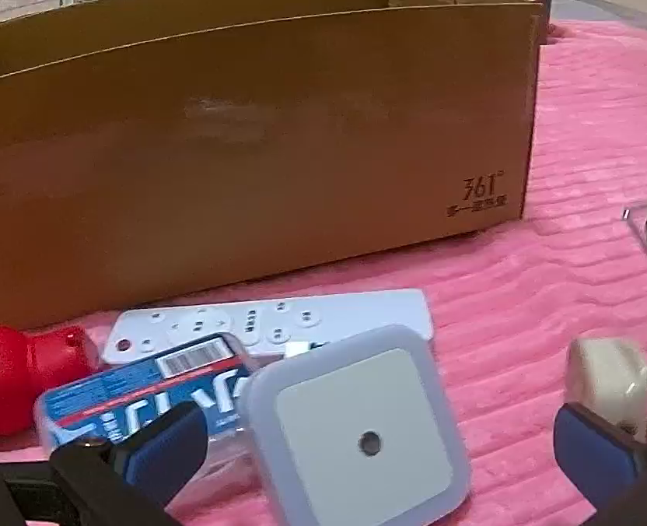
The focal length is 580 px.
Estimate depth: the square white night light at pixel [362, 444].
16.7 cm
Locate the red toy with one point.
[8, 374]
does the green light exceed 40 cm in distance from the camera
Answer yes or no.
This photo doesn't show any green light.
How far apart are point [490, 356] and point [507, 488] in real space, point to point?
7.1 cm
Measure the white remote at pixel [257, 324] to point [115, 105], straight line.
11.3 cm
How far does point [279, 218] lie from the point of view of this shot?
28.1 cm
